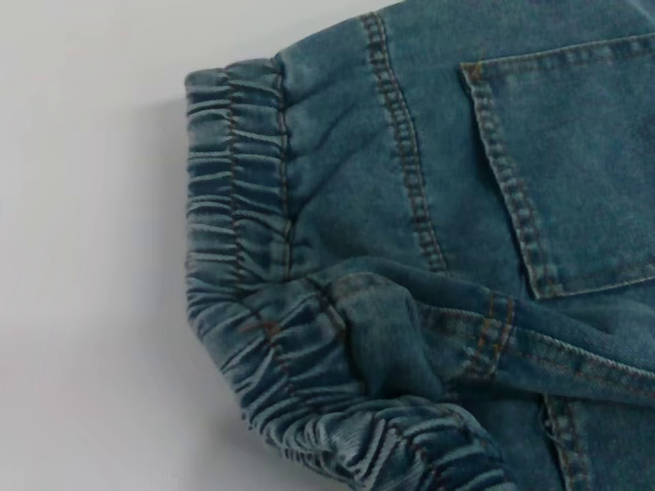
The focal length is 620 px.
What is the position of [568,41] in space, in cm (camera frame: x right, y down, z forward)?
(13.2, -11.1, 33.4)

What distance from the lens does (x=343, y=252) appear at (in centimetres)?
28.6

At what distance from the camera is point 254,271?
0.284 m

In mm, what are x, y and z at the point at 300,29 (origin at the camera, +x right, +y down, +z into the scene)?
(-11, -119, 338)

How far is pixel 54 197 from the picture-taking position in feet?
0.960

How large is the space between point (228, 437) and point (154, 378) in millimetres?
40

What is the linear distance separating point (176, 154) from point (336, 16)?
0.118 metres

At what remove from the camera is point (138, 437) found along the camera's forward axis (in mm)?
257

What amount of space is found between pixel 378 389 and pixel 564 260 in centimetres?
10.9

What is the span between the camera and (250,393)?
252 millimetres

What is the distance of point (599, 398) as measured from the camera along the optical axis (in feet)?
0.893

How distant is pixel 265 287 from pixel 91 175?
101mm

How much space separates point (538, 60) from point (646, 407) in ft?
0.585

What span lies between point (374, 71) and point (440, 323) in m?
0.133

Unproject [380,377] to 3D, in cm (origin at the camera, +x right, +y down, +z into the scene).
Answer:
(2.5, 5.3, 25.7)

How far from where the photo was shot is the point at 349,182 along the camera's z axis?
0.973ft

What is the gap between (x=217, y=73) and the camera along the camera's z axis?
0.987ft

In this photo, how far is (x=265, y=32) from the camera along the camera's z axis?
0.336 metres
